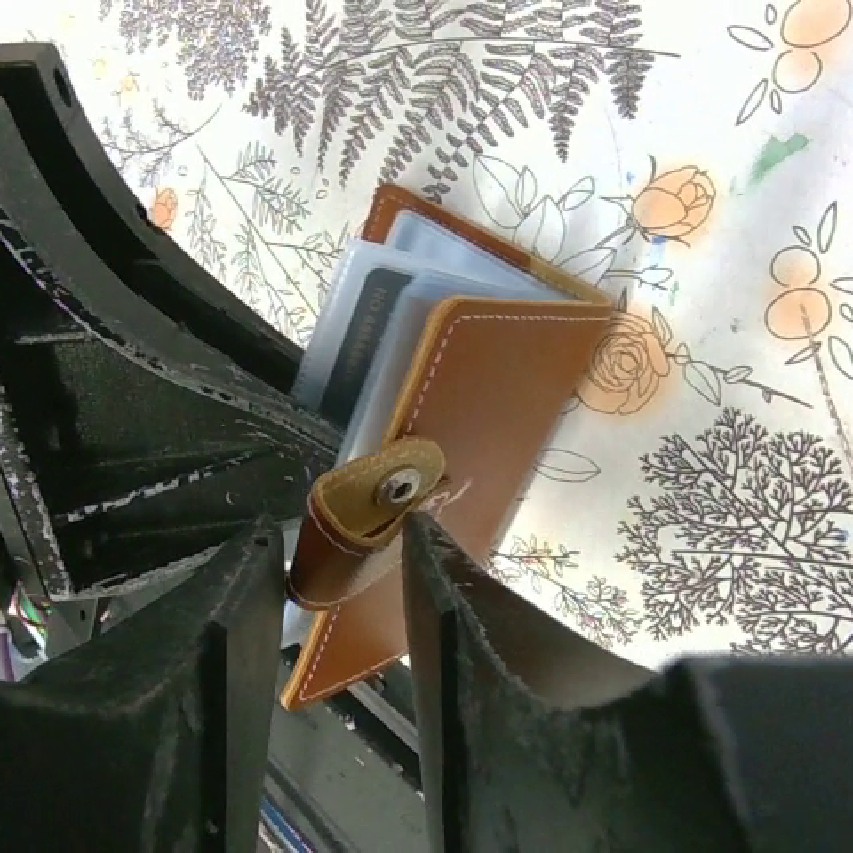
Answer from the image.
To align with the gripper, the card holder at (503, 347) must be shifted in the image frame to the left.
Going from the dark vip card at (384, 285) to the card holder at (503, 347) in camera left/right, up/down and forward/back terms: 24mm right, 14mm down and 7mm back.
